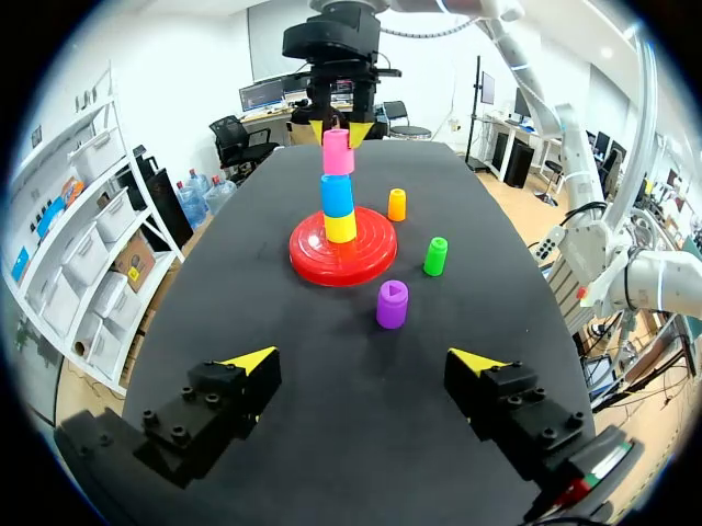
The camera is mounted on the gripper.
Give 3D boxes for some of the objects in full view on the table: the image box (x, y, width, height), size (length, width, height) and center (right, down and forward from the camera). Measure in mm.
purple plastic cylinder: [376, 281, 33, 48], [33, 30, 51], [47, 51, 257] mm
green plastic cylinder: [423, 237, 25, 40], [27, 24, 51], [115, -6, 307] mm

